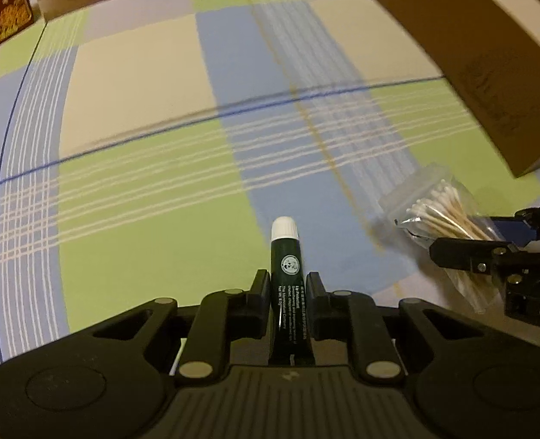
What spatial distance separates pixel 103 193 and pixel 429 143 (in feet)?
0.919

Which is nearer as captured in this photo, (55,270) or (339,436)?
(339,436)

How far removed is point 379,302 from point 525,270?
0.103 metres

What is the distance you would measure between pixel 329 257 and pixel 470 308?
0.378 feet

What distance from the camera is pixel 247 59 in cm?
28.8

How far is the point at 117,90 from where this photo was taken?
0.263 meters

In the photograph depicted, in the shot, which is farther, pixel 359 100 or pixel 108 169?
pixel 359 100

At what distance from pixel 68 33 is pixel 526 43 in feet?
1.672

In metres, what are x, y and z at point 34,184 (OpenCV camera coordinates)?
(-0.201, -0.026, 0.218)

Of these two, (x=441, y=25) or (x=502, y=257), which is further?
(x=441, y=25)

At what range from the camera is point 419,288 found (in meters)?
0.204

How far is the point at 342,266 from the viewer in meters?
0.209

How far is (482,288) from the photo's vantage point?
0.160 meters

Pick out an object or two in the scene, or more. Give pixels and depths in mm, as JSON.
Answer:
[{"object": "white cap", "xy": [284, 228], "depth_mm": 171}, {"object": "checked tablecloth", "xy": [145, 99], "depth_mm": 259}, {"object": "open brown cardboard box", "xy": [490, 51], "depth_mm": 228}]

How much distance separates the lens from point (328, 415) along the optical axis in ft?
0.163

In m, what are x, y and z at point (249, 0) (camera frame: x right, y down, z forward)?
(-0.030, -0.278, 0.340)

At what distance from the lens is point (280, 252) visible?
6.38 inches

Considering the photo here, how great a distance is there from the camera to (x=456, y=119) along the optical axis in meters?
0.281
